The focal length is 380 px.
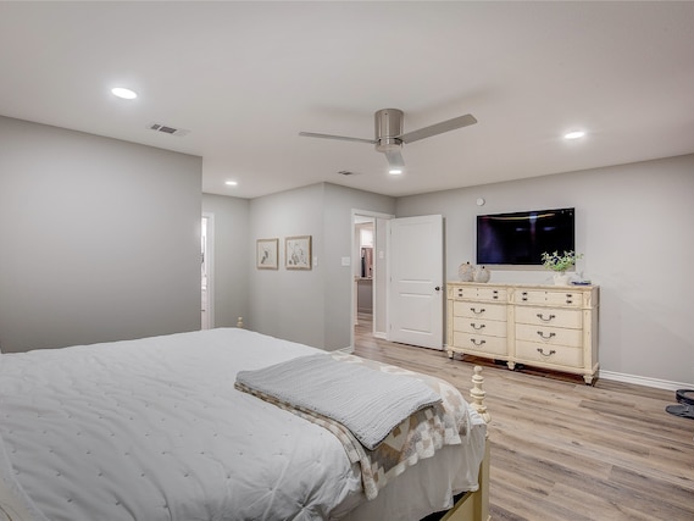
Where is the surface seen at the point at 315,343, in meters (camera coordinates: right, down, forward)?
(-0.42, 1.10, 5.02)

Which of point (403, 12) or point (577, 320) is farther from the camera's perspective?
point (577, 320)

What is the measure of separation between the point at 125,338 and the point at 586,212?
16.3 ft

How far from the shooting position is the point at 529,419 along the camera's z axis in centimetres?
309

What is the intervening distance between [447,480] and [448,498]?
7 cm

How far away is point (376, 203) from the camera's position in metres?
5.80

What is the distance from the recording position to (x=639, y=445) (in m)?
2.64

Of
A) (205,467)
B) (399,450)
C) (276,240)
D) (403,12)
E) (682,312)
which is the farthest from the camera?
(276,240)

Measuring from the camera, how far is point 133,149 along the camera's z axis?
341cm

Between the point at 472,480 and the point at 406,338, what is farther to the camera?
the point at 406,338

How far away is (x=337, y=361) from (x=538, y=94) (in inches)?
81.7

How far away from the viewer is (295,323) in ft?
17.5

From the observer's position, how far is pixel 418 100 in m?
2.48

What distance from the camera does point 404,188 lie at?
5.42 metres

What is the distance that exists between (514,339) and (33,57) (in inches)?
189

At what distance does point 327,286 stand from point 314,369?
126 inches

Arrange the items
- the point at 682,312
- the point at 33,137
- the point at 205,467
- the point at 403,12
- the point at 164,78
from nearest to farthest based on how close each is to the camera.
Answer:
the point at 205,467 < the point at 403,12 < the point at 164,78 < the point at 33,137 < the point at 682,312

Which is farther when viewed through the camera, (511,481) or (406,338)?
(406,338)

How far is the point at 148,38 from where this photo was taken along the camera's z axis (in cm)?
182

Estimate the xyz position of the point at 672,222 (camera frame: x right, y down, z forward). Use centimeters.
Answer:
(330, -38, 379)

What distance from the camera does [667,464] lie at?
2.39 m

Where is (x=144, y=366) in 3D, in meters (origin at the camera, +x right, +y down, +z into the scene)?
(-1.09, 0.57, 2.04)

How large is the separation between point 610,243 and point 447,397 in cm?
364
